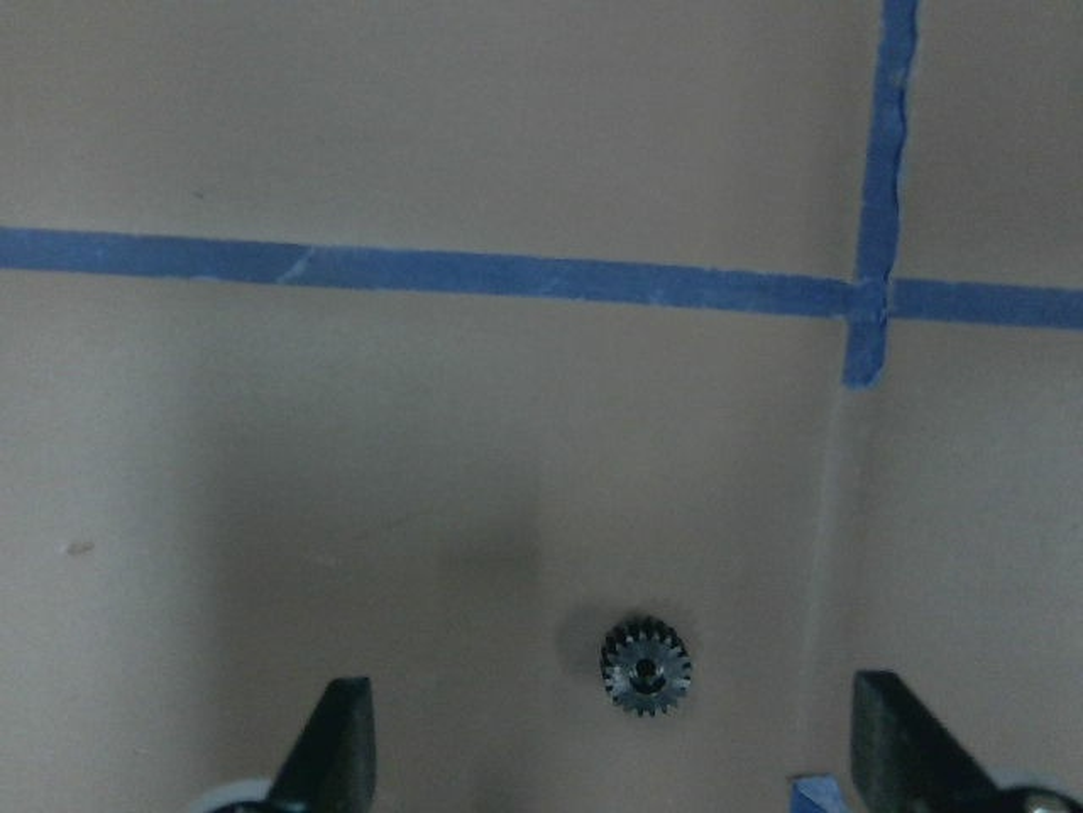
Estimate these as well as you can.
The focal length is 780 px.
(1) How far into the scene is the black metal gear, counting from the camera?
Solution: 181 mm
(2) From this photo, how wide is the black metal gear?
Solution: 20 mm
